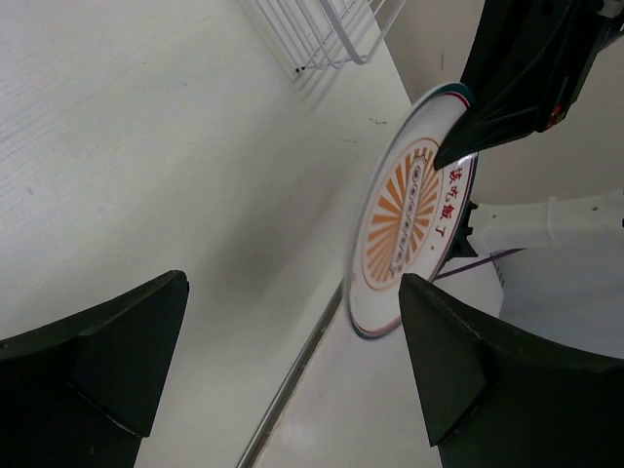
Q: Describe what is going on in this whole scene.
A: A black robotic gripper at the upper right holds a round white plate with an orange sunburst design and red Chinese characters over a pale surface. A white wire rack stands near the top, and two dark gripper fingers reach in from the bottom of the view.
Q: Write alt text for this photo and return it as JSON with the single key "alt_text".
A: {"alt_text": "A black gripper holding a patterned round plate above a pale tabletop, near a white wire rack"}
Q: Which one is more in the foreground, pixel column 258, row 108 or pixel column 49, row 218?
A: pixel column 49, row 218
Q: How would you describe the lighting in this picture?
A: The lighting is dim and soft, giving the pale surface a greyish look.
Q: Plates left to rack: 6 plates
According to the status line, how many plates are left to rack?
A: There are 6 plates left to rack.
